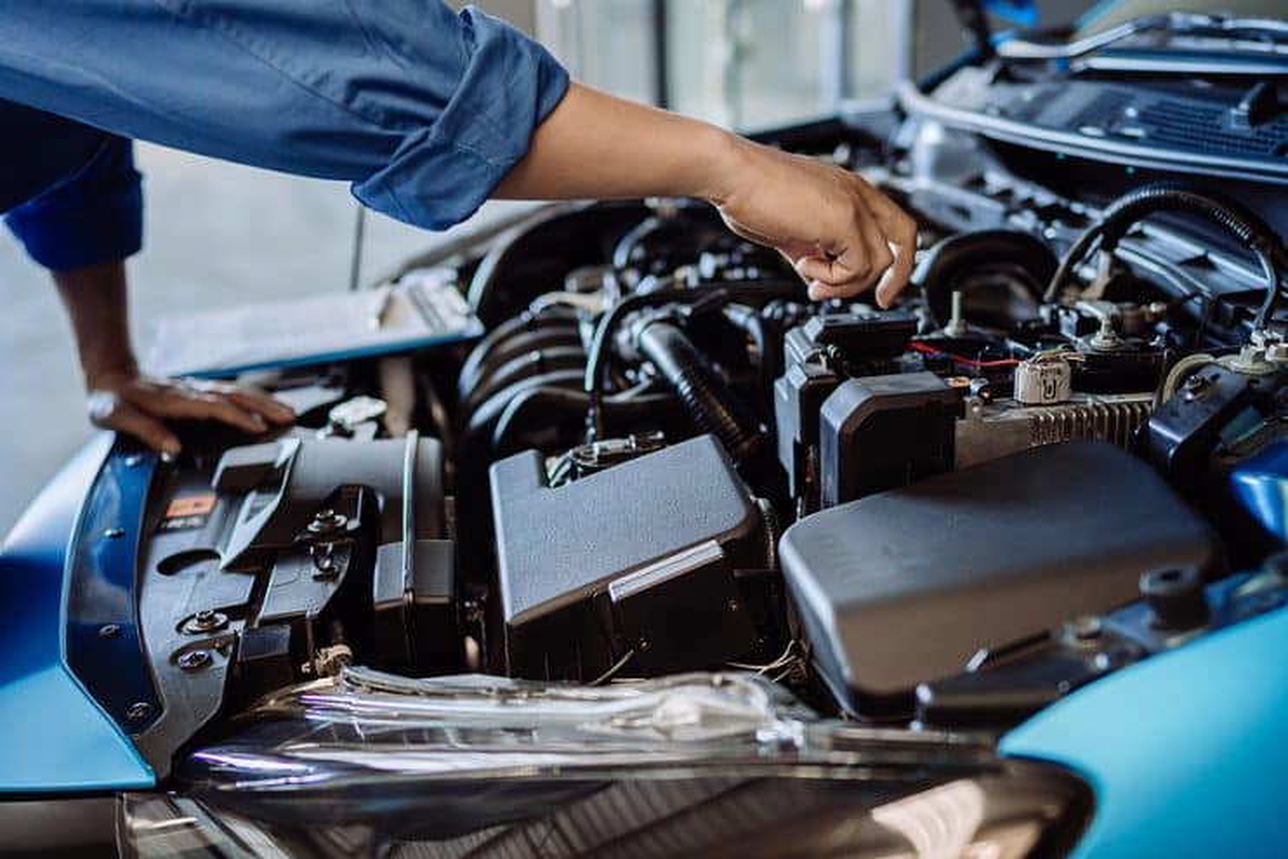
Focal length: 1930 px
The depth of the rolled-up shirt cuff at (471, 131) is 1080 millimetres.
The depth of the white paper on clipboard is 1775 millimetres.
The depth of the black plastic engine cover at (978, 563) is 1030 millimetres.
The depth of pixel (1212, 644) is 966 millimetres.
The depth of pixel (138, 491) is 1445 millimetres.
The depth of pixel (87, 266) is 1677 millimetres.
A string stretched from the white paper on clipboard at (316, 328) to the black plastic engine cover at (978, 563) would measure 902 millimetres.
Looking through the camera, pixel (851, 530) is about 1077 millimetres away.
